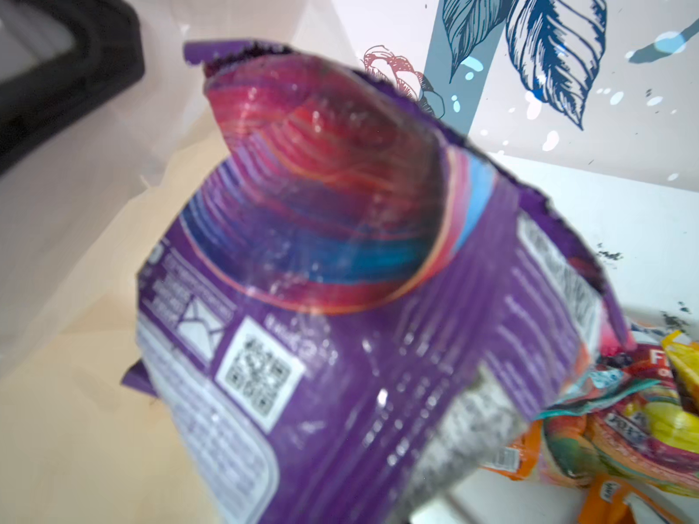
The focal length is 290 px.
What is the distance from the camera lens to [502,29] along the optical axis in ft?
1.251

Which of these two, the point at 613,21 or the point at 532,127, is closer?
the point at 613,21

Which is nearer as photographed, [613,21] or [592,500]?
[592,500]

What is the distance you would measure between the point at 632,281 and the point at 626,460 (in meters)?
0.203

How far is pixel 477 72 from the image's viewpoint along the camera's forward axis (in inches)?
16.61

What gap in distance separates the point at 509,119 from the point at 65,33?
520mm

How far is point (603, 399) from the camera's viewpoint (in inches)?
9.43

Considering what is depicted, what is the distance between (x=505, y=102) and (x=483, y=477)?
0.437 m

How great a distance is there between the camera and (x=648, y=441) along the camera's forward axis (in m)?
0.248

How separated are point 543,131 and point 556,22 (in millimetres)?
131

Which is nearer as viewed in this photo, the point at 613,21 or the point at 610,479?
the point at 610,479

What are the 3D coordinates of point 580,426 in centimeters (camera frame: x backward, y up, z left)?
(-25.9, -12.5, -18.5)

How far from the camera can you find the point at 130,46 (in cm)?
6.5

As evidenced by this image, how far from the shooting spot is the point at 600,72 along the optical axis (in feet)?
1.278

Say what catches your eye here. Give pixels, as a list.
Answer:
- purple packet [357,317]
- QR code [257,374]

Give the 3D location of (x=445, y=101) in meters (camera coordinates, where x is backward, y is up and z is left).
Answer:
(-0.461, 0.230, -0.144)

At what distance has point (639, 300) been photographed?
358 mm

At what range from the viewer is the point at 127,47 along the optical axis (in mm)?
65
